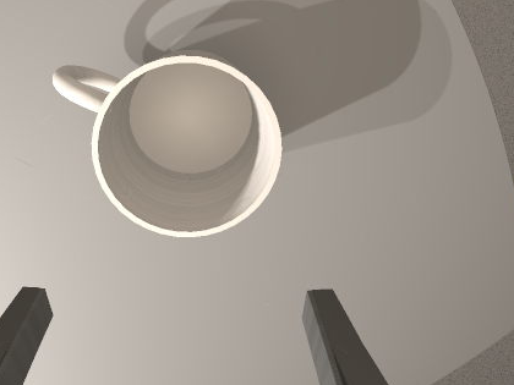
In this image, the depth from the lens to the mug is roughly 25 centimeters.
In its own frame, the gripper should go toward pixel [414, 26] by 15 centimeters to the right and 9 centimeters up.
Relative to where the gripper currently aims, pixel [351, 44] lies 10 centimeters to the right and 7 centimeters up.
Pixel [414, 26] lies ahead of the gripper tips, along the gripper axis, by 18 centimeters.
